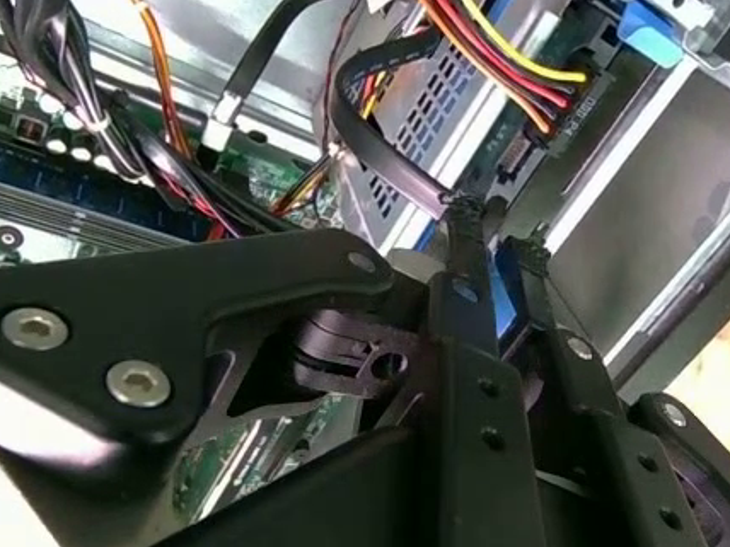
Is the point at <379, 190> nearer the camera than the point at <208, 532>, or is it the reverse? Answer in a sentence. From the camera's viewpoint, the closer of the point at <379, 190> and the point at <208, 532> is the point at <208, 532>.
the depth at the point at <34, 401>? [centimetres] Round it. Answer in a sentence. From the look of it, the point at <34, 401> is 7 cm from the camera.
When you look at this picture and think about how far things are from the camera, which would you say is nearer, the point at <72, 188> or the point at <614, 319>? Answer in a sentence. The point at <72, 188> and the point at <614, 319> differ in depth, and the closer of them is the point at <614, 319>.
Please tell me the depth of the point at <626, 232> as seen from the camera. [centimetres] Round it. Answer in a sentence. From where the picture was taken, the point at <626, 232> is about 25 cm away.
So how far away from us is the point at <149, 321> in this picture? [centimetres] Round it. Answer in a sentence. From the look of it, the point at <149, 321> is 8 cm from the camera.
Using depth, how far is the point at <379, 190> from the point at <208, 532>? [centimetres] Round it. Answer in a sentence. From the point at <379, 190> to the point at <208, 532> it is 17 cm.
